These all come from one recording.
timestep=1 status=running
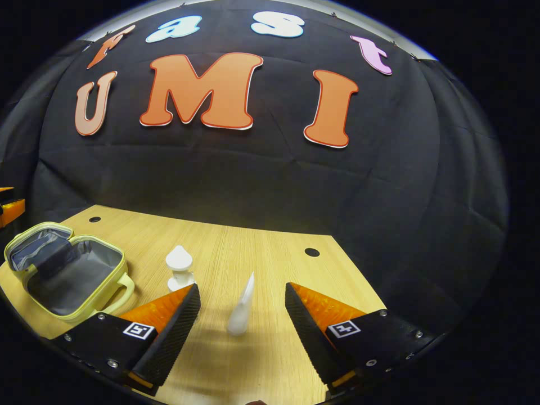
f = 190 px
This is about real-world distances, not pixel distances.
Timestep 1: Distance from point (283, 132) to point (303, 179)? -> Estimated: 0.175 m.
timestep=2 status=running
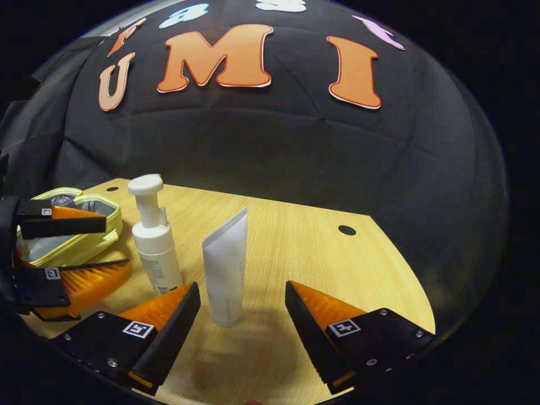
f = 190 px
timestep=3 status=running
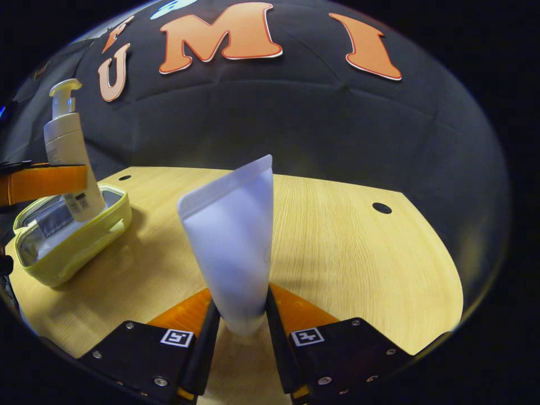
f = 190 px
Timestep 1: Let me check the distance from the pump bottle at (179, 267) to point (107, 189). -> It comes to 0.611 m.
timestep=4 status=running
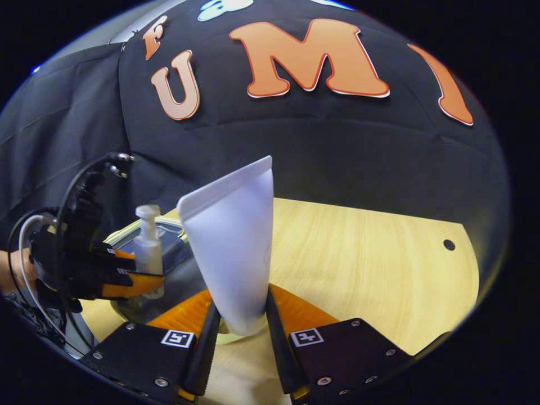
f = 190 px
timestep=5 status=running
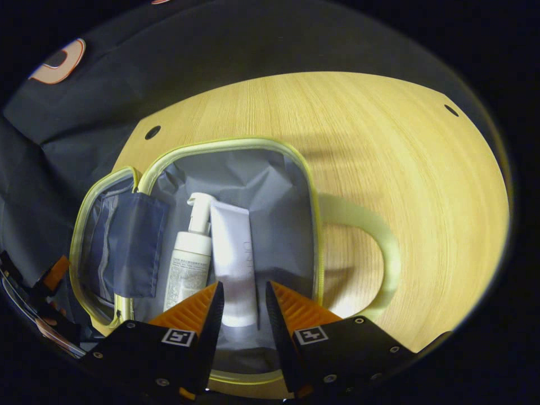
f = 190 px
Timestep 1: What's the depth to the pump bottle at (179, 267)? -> Somewhere near 0.180 m.
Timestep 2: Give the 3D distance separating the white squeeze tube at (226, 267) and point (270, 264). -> approx 0.191 m
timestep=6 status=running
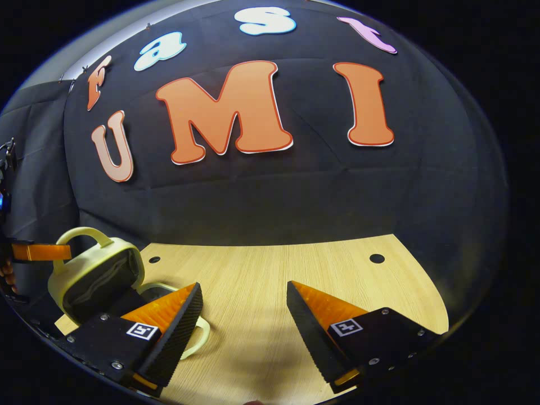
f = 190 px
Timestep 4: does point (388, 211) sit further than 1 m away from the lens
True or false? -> False
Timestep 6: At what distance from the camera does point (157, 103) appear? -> About 0.383 m from the camera.
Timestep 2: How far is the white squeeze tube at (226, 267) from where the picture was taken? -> Depth: 0.123 m.
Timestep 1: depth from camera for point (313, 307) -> 0.101 m from the camera.
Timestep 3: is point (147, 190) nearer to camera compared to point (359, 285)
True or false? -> False
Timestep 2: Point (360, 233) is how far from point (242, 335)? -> Estimated: 0.409 m.
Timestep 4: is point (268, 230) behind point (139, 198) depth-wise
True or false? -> False
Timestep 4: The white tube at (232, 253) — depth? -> Approximately 0.073 m.
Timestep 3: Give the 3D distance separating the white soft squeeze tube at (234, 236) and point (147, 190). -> Close to 0.470 m.
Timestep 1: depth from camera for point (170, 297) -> I'd say 0.100 m.
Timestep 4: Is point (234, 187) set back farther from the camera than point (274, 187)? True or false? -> False
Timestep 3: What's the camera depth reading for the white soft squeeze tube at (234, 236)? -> I'd say 0.070 m.
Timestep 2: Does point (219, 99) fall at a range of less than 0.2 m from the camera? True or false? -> False
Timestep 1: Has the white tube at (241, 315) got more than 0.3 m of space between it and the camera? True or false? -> False
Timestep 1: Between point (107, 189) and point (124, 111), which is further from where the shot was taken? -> I think point (107, 189).
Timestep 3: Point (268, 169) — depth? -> I'd say 0.082 m.
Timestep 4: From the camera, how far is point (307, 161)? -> Somewhere near 0.488 m.
